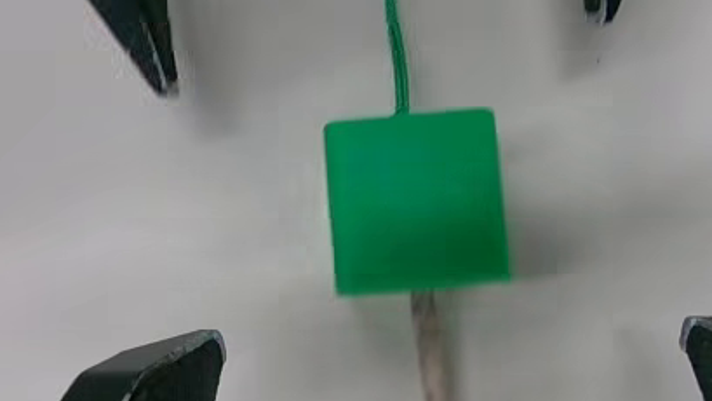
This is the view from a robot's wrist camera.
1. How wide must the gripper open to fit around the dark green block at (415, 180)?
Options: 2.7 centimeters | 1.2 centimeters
2.7 centimeters
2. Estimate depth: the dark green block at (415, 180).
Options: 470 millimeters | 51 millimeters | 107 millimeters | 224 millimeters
107 millimeters
